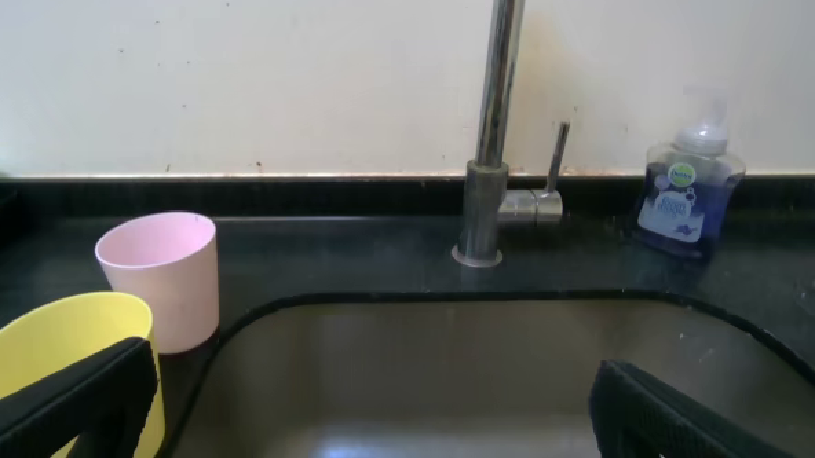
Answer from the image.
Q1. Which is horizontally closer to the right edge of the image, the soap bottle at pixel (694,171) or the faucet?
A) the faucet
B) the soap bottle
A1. B

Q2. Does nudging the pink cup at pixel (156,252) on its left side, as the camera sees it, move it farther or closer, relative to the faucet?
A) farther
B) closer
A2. B

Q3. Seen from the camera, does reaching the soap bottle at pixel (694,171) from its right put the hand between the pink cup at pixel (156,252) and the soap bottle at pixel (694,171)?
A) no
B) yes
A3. A

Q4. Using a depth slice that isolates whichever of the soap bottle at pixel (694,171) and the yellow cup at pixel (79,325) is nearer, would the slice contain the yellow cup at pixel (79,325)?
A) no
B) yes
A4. B

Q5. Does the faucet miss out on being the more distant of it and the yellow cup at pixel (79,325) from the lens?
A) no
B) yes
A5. A

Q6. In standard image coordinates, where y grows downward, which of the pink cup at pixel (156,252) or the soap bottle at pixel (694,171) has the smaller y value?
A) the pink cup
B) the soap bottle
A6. B

